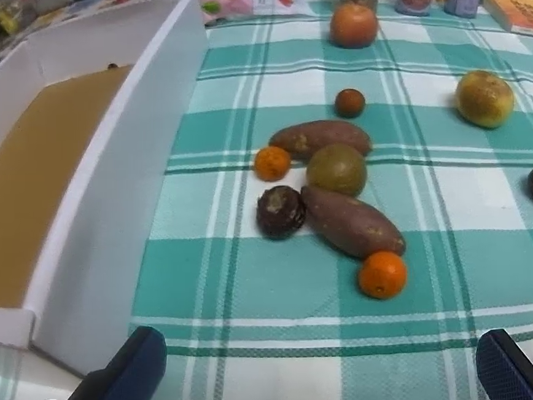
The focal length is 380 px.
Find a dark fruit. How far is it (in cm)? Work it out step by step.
Location: (280, 211)
Endpoints: (257, 222), (302, 201)
Apparent size = √((302 - 257)² + (222 - 201)²) = 50 px
Real size ≈ 3.9 cm
Distance from the camera = focal length · real size / apparent size = 380 · 3.9 / 50 = 29.6 cm
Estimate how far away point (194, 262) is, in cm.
28.5
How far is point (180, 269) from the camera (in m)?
0.28
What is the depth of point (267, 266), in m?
0.28
